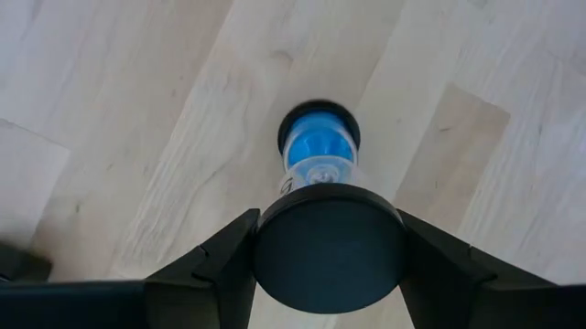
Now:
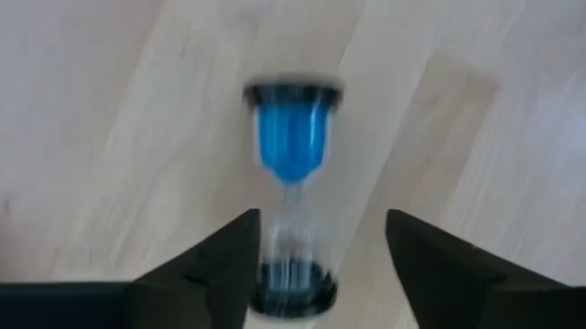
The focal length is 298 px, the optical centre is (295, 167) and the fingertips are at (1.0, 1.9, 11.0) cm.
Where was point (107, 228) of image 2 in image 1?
[157, 231]
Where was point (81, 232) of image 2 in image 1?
[135, 235]
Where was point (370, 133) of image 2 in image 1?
[387, 159]
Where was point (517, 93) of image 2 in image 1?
[527, 125]
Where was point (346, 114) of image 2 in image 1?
[365, 141]
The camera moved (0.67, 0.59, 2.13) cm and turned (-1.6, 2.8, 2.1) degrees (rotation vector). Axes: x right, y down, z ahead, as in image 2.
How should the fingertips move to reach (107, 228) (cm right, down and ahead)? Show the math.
Same point in image 1: (157, 231)
Lens distortion: small
With the camera's turn undone = (157, 231) rotated by (1.6, -2.8, -2.1) degrees = (142, 229)
Shift in x = 142 - 107 = 35 px
Pixels from centre = 142 - 295 = -153 px
Depth = (focal length * move right - pixels from centre * move ahead) / shift = (298 * 0.67 - (-153) * 2.13) / 35 = (199.66 - (-325.89)) / 35 = 525.55 / 35 = 15.0 cm
Right of the camera = (x - centre x) * depth / focal length = (107 - 295) * 15.0 / 298 = -9.5 cm
Down from the camera = (y - centre y) * depth / focal length = (228 - 167) * 15.0 / 298 = 3.1 cm
Offset = (right, down, depth) - fingertips = (-9.5, 3.1, 15.0) - (1.0, 1.9, 11.0) = (-10.5, 1.2, 4.0) cm
Between the fingers? no
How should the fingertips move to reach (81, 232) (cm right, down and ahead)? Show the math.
Same point in image 1: (135, 235)
Lens distortion: small
With the camera's turn undone = (135, 235) rotated by (1.6, -2.8, -2.1) degrees = (119, 234)
Shift in x = 119 - 81 = 38 px
Pixels from centre = 119 - 295 = -176 px
Depth = (focal length * move right - pixels from centre * move ahead) / shift = (298 * 0.67 - (-176) * 2.13) / 38 = (199.66 - (-374.88)) / 38 = 574.54 / 38 = 15.1 cm
Right of the camera: about -11.0 cm
Down from the camera: about 3.3 cm
Offset = (right, down, depth) - fingertips = (-11.0, 3.3, 15.1) - (1.0, 1.9, 11.0) = (-12.0, 1.4, 4.1) cm
Between the fingers? no
